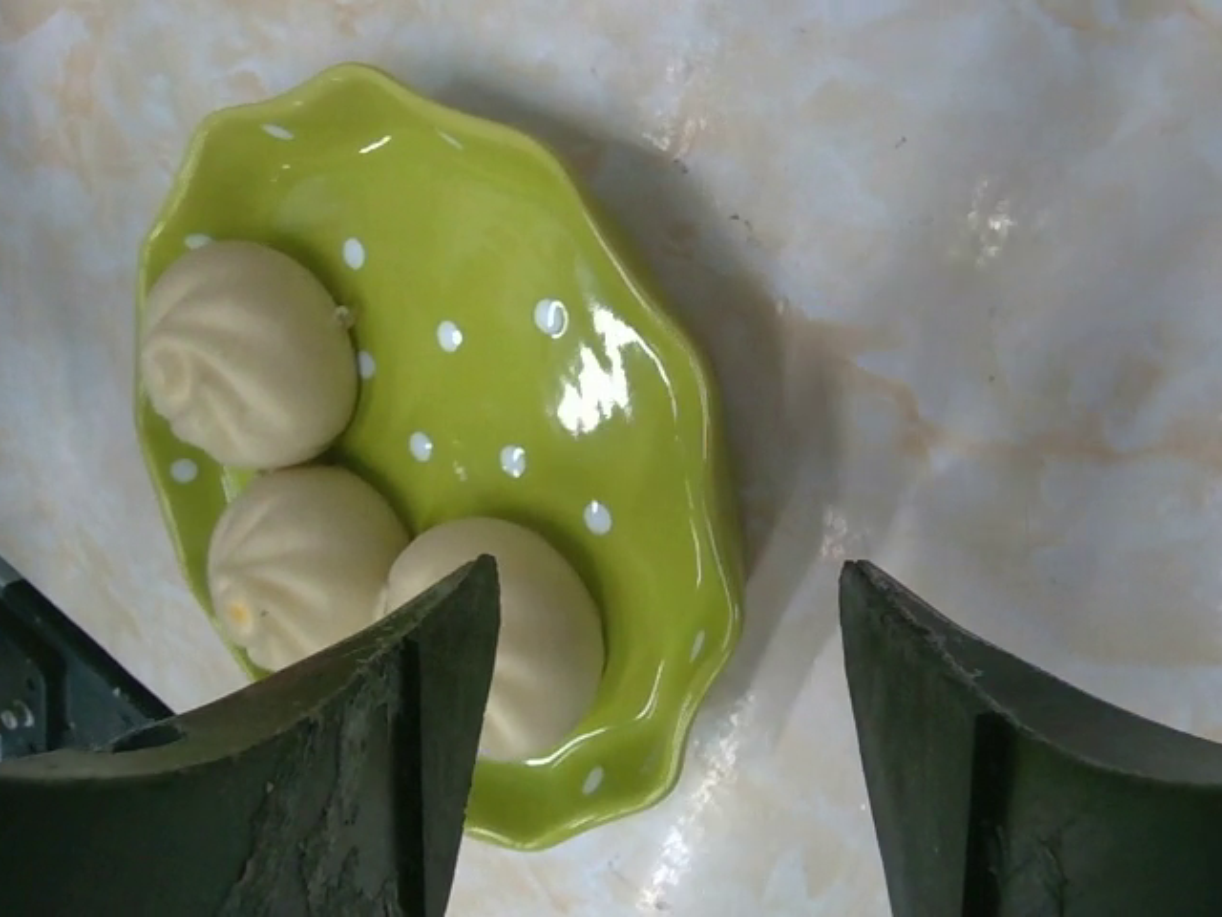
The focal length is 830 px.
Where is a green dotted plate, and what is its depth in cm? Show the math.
Position in the image: (535, 421)
Opposite edges: (270, 100), (682, 748)
Size in pixels = √((682 - 270)² + (748 - 100)²) = 768 px
Actual size ≈ 17.0 cm
Distance from the camera = focal length × actual size / size in pixels = 830 × 17.0 / 768 = 18.4 cm
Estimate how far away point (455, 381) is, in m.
0.201
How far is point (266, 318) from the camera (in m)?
0.194
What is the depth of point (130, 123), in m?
0.244
